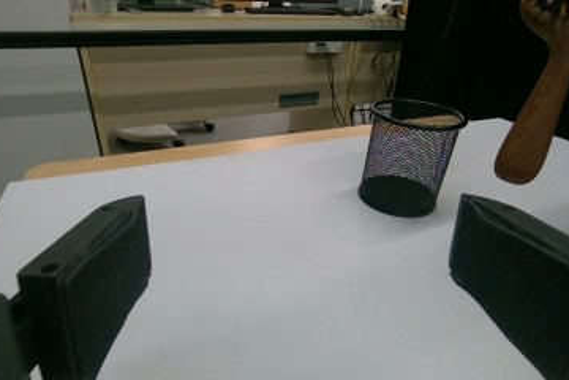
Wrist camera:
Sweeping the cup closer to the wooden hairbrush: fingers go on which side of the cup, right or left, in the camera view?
left

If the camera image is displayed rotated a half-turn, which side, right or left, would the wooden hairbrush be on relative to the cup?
left

